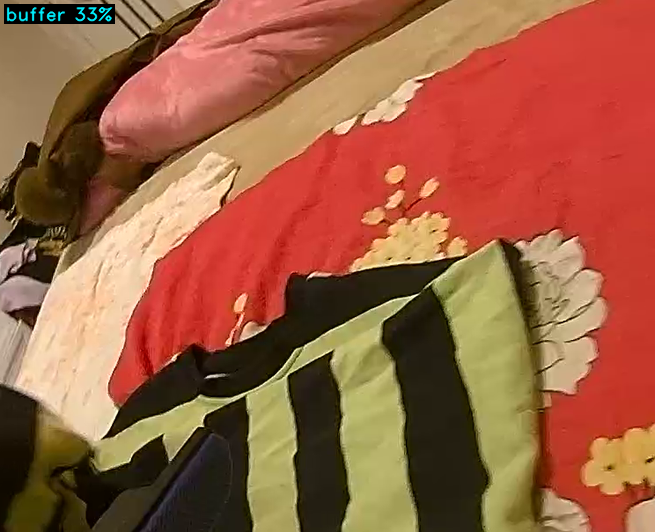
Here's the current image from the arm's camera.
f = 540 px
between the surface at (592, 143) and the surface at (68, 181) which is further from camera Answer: surface at (68, 181)
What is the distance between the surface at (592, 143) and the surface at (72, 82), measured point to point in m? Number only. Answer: 1.120
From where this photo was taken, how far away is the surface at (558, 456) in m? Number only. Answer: 0.215
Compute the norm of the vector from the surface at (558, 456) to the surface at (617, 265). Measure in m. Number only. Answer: 0.106
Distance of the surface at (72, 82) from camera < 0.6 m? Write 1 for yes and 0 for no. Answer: 0
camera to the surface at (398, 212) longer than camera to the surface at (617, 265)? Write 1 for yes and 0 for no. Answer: 1
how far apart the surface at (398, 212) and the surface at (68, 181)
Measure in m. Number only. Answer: 0.939
